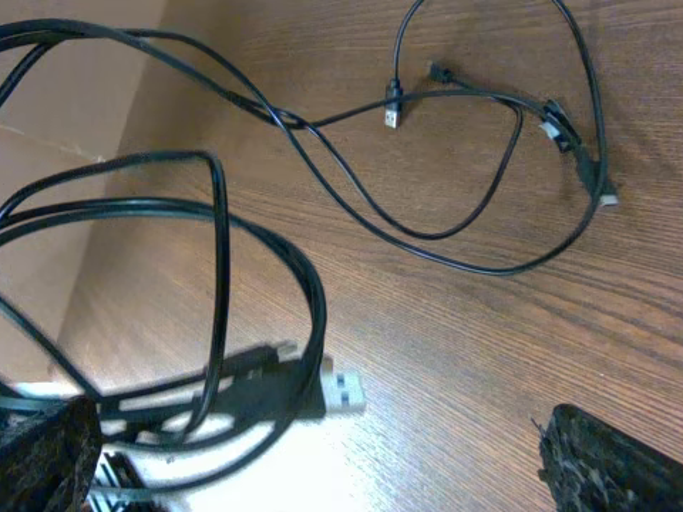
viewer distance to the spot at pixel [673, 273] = 22 centimetres
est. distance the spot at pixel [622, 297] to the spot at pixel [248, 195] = 35 centimetres
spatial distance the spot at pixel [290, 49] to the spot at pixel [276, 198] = 17 centimetres
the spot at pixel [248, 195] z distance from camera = 47 centimetres
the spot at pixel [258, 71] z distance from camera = 52 centimetres
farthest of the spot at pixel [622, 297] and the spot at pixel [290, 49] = the spot at pixel [290, 49]
